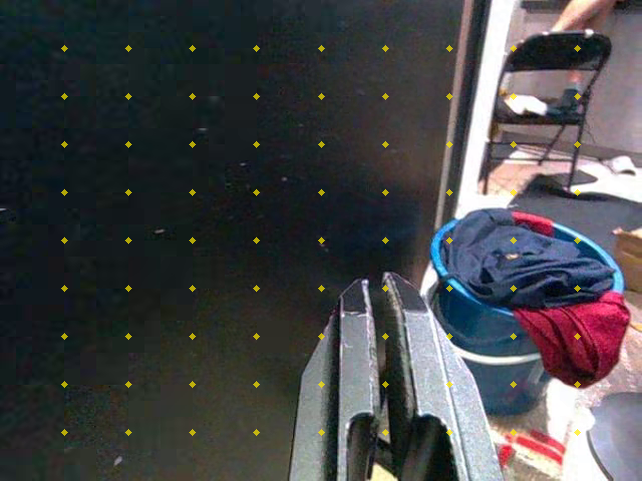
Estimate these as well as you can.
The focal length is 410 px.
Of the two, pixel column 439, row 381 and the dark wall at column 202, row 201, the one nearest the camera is pixel column 439, row 381.
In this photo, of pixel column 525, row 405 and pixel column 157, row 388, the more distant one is pixel column 525, row 405.
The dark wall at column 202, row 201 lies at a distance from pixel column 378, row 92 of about 28 centimetres.
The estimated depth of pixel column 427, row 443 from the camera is 7 centimetres.
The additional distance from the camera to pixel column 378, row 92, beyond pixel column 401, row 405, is 44 centimetres.
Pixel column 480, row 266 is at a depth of 67 centimetres.
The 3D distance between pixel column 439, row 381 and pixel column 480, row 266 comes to 65 centimetres.
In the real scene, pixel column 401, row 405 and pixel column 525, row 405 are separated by 83 centimetres, point to point.
